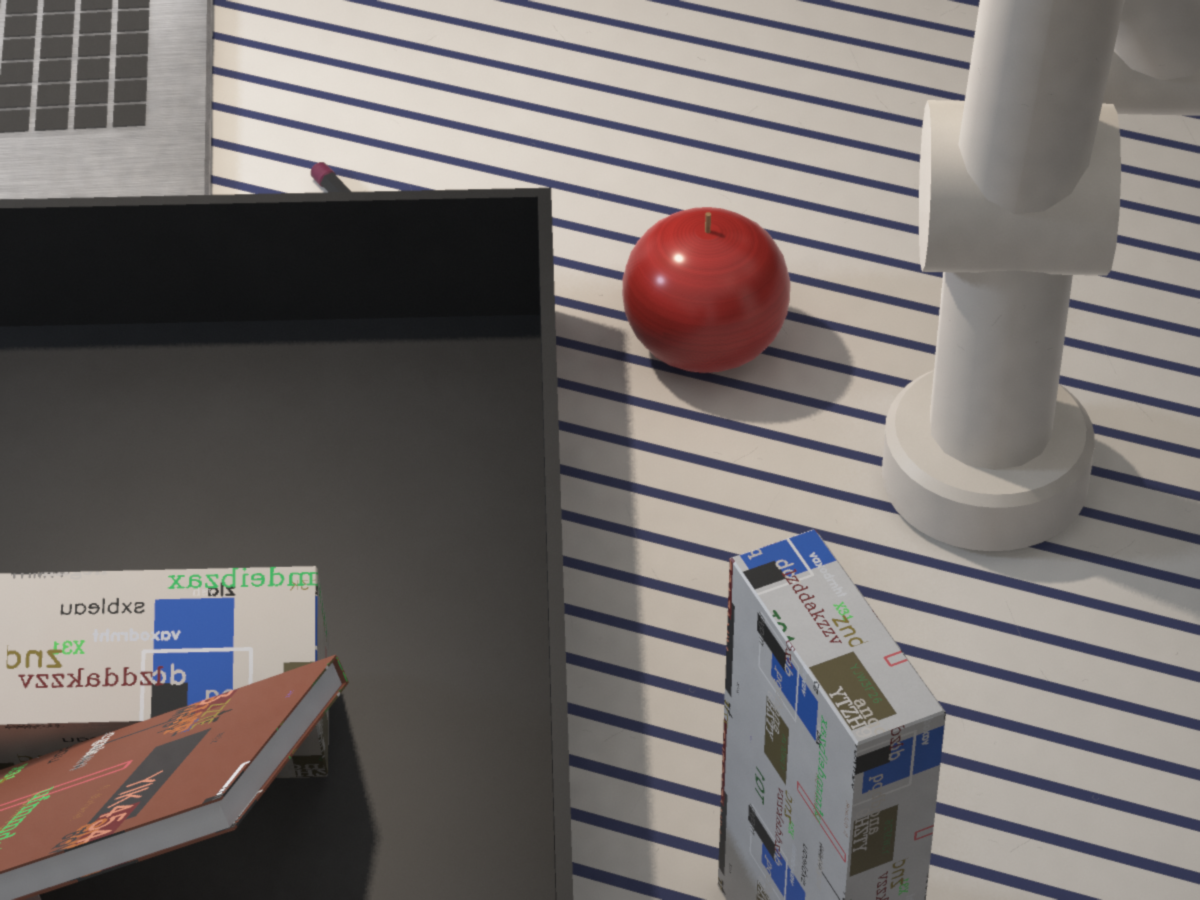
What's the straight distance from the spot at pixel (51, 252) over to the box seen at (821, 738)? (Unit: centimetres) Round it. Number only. 52
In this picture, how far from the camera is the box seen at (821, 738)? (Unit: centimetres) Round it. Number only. 116
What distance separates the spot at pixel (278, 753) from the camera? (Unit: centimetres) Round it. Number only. 119
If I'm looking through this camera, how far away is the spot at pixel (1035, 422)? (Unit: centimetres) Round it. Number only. 143
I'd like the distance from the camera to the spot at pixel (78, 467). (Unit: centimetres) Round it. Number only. 149
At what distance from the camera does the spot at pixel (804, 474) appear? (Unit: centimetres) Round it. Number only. 149
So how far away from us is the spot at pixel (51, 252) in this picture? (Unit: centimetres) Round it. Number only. 152
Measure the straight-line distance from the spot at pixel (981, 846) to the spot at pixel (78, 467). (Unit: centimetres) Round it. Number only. 44
